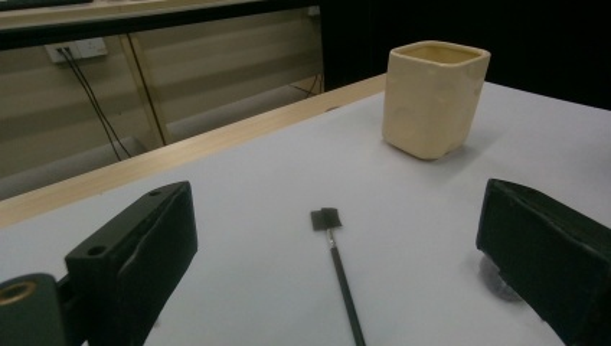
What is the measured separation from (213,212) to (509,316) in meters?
0.243

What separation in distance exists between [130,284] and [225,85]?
62.62 inches

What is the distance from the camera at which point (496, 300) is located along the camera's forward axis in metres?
0.212

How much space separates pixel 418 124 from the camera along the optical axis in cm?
32.7

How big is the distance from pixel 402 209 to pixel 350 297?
10.6 centimetres

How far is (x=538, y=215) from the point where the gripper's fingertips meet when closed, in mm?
61

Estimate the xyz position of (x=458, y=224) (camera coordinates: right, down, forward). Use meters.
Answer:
(0.133, 0.044, 0.271)

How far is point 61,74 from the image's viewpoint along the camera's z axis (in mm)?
1103

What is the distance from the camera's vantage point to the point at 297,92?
70.70 inches

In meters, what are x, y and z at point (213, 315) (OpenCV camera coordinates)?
(-0.062, 0.096, 0.211)

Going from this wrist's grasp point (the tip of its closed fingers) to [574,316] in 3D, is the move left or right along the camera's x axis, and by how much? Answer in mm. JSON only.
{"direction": "right", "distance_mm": 45}

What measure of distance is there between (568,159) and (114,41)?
1.400m

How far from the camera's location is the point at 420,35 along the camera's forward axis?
1.028m

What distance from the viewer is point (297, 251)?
0.252 m

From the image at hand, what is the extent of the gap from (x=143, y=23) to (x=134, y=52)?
428mm

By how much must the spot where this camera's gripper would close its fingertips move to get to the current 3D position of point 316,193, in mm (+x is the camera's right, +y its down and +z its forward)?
(1, 13, 197)

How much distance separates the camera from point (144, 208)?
0.074 metres

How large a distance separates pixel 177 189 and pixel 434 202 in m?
0.264

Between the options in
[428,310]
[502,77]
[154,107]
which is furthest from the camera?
[154,107]

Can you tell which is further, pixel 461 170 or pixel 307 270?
pixel 461 170

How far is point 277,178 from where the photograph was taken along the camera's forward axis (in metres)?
0.333

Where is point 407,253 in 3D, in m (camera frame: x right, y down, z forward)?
(0.080, 0.063, 0.248)

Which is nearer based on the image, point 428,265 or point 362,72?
point 428,265

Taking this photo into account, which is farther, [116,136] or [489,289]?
[116,136]

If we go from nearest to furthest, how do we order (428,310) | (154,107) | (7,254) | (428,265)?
(428,310), (428,265), (7,254), (154,107)

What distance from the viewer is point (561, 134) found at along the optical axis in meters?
0.389

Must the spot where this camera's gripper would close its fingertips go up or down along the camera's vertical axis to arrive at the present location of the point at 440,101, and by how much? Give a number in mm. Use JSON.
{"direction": "up", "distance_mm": 77}
